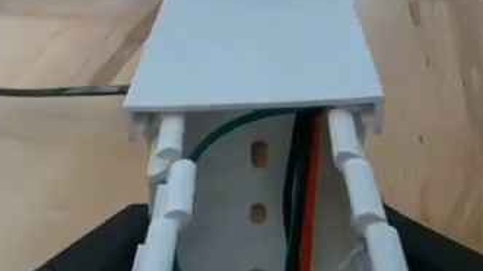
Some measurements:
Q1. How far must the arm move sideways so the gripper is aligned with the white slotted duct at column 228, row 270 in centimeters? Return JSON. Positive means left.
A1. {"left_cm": 0.7}

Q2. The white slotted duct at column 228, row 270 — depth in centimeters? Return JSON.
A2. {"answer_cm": 11.5}

